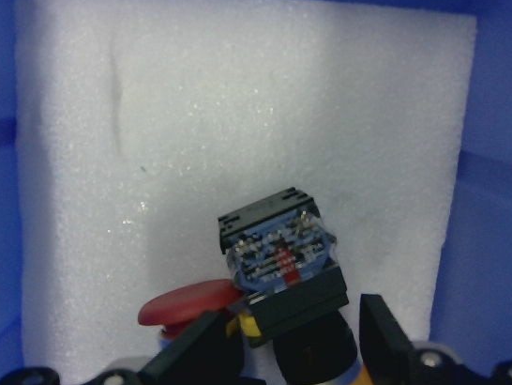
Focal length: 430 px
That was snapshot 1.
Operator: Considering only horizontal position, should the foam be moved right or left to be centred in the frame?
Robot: right
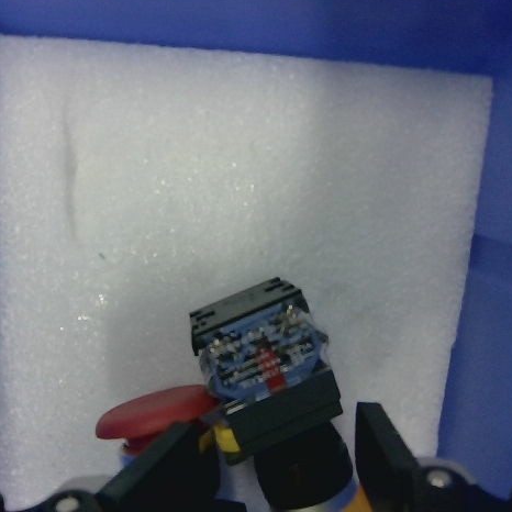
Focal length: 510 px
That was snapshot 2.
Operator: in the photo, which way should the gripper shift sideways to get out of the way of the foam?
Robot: right
